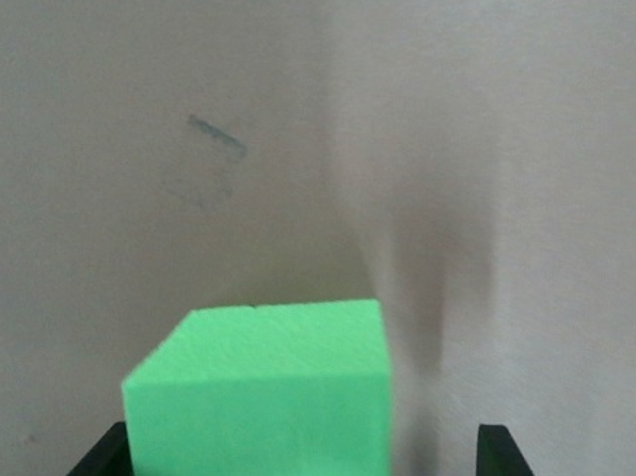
<question>For this image, is the green block at (262, 447) less than 7 cm away from the camera?
Options: Yes | No</question>
<answer>No</answer>
<question>How far off is point (58, 270) from whoever took this picture?
Options: 36.2 cm | 72.1 cm | 18.2 cm</question>
<answer>18.2 cm</answer>
<question>What is the true 3D distance from point (58, 270) to point (133, 358)?
Options: 1.8 cm | 3.7 cm | 0.9 cm</question>
<answer>3.7 cm</answer>
<question>How far away does point (339, 80) sit from the point where this was shot?
Options: 16.9 cm | 33.1 cm</question>
<answer>16.9 cm</answer>
<question>Give the depth of point (312, 77) relative to the camera.
Options: 16.9 cm | 33.6 cm</question>
<answer>16.9 cm</answer>
<question>Is point (133, 358) less than 9 cm away from where the picture was taken?
Options: Yes | No</question>
<answer>No</answer>
